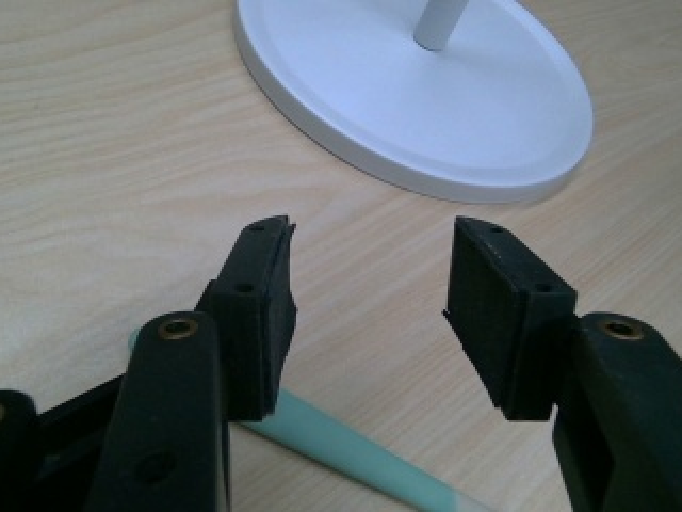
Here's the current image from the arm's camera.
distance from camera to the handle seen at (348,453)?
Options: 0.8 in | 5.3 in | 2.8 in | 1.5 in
5.3 in
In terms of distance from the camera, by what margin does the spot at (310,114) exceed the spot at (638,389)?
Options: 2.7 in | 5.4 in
5.4 in
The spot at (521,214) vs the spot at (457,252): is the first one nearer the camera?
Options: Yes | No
No
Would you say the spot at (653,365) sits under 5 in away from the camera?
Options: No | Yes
Yes
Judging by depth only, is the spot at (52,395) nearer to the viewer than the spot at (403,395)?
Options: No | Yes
Yes
